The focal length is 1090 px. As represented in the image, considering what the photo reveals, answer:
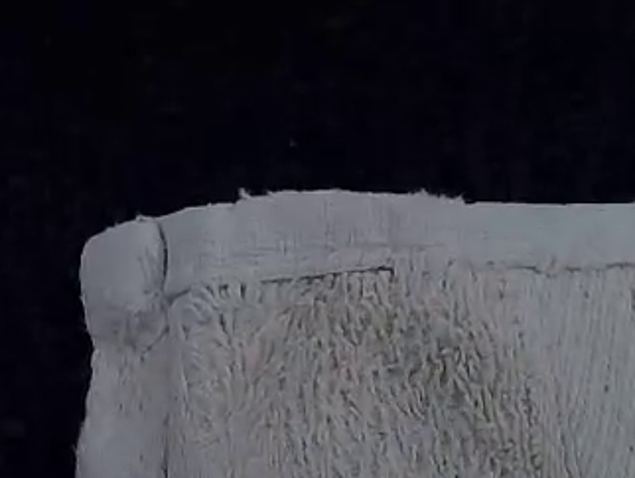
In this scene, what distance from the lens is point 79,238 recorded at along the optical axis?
13.6 cm

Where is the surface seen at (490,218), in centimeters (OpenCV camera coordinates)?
(2.3, -0.3, 14.5)

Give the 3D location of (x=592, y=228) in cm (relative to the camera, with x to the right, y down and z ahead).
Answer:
(3.8, -0.2, 14.7)

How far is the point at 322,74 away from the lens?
0.15m

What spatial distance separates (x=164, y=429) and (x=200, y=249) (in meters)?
0.02

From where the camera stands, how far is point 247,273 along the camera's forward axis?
13.5 cm

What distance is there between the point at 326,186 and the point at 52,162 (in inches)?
1.44

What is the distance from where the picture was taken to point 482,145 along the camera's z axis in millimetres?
152

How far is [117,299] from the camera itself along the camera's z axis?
0.436ft

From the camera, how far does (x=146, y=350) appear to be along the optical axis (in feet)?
0.43

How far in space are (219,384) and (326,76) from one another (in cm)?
4.9

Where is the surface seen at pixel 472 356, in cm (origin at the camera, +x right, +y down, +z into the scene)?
(2.0, 1.5, 13.6)

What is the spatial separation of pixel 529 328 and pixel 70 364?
0.06 meters

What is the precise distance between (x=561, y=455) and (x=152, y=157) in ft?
0.21

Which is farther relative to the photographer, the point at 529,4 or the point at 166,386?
the point at 529,4

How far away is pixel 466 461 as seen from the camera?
0.427 feet

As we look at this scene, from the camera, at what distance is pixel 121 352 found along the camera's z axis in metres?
0.13

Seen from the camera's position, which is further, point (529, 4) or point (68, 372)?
point (529, 4)

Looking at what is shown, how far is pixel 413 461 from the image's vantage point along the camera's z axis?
12.9cm

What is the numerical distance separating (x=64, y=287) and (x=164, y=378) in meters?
0.02

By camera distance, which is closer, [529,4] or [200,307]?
[200,307]
